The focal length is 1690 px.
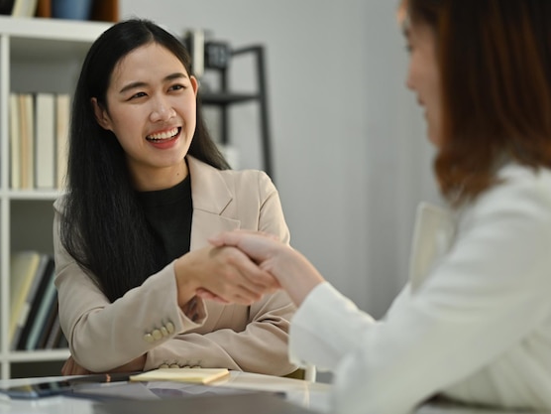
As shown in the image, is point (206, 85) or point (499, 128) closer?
point (499, 128)

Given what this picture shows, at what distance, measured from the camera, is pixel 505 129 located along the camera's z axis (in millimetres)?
1880

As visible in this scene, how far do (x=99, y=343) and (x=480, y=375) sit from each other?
1.38 m

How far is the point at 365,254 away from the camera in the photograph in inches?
349

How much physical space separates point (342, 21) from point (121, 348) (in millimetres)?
5927

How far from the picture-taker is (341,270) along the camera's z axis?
877 centimetres

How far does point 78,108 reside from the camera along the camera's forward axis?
3874 mm

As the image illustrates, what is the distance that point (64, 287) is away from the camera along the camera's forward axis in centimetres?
350

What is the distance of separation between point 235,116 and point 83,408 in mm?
6053

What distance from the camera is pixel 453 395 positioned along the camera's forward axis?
197 cm

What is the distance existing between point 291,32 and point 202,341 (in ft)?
18.0

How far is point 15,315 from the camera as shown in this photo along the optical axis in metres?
5.25

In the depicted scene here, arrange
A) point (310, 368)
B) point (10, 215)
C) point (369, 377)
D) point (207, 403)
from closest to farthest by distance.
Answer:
point (369, 377), point (207, 403), point (310, 368), point (10, 215)

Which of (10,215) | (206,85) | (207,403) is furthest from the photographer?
(206,85)

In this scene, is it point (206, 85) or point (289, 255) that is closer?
point (289, 255)

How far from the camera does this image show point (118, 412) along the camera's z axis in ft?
7.13

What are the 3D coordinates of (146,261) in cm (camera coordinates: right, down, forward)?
(-28, 12, 363)

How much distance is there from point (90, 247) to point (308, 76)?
5.21 metres

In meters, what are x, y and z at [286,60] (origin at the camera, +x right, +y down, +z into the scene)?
(0.06, -0.75, 8.61)

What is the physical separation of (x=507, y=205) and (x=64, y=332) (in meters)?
1.83

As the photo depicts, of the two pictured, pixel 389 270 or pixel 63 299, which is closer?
pixel 63 299

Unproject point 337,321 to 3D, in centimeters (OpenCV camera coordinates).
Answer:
(8, 14, 214)

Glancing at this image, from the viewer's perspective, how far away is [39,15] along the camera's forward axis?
214 inches
